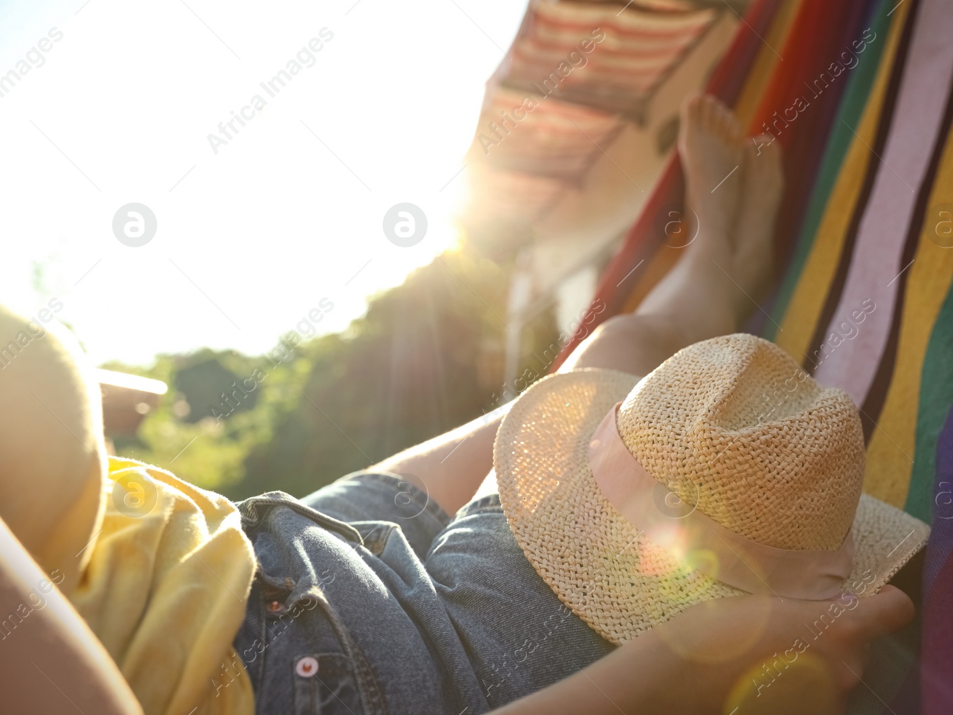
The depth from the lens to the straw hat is 25 inches.
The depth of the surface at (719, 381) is 26 inches.
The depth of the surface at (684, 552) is 25 inches.
